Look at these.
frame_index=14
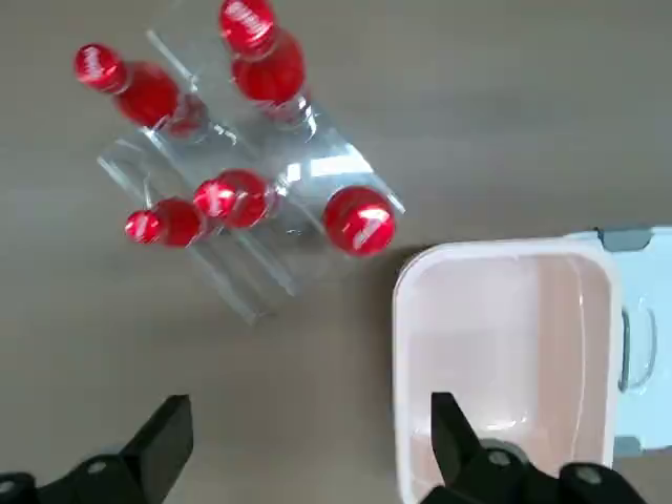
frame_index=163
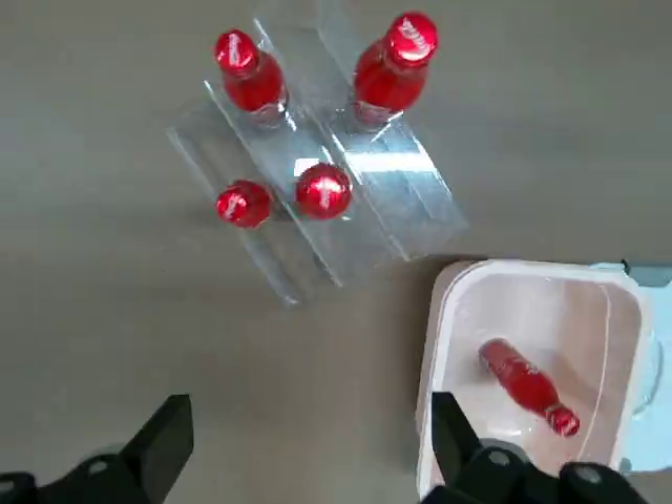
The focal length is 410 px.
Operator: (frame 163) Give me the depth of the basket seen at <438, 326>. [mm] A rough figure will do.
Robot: 456 mm.
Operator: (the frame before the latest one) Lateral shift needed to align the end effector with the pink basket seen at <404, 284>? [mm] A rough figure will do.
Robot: 77 mm to the right.
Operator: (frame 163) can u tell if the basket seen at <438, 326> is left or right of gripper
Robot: Right.
